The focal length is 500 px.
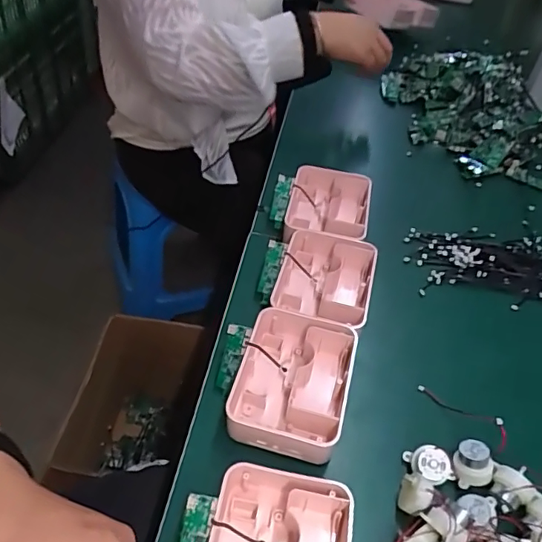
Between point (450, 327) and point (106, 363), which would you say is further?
point (106, 363)

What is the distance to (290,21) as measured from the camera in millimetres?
730

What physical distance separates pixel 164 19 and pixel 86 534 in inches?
25.59

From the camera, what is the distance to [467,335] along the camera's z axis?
1.847 feet

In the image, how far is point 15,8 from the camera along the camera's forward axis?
137.2cm

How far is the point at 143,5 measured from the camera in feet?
2.312

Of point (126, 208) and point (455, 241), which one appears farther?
point (126, 208)

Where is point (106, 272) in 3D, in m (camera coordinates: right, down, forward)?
(-0.567, 0.004, 1.717)

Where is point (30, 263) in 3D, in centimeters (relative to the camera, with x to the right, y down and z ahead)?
(-82.5, -2.4, 170.7)

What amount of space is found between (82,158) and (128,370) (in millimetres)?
826

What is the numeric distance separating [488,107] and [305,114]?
32.9 centimetres

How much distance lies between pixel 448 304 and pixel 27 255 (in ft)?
5.050

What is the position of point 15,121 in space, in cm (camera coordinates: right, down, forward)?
(-74.5, -43.6, 145.1)

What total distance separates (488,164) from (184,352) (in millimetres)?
778

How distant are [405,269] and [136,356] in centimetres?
78.6

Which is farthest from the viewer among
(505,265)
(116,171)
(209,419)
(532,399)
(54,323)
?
(54,323)

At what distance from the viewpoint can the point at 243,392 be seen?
459 mm

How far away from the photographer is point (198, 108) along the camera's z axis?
34.29 inches

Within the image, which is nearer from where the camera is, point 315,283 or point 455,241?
point 315,283

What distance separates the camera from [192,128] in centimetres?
90.8

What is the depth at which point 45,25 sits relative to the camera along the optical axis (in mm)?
1525

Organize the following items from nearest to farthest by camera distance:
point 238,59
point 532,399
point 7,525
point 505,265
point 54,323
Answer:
point 7,525 → point 532,399 → point 505,265 → point 238,59 → point 54,323

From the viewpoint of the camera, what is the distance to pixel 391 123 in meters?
0.884
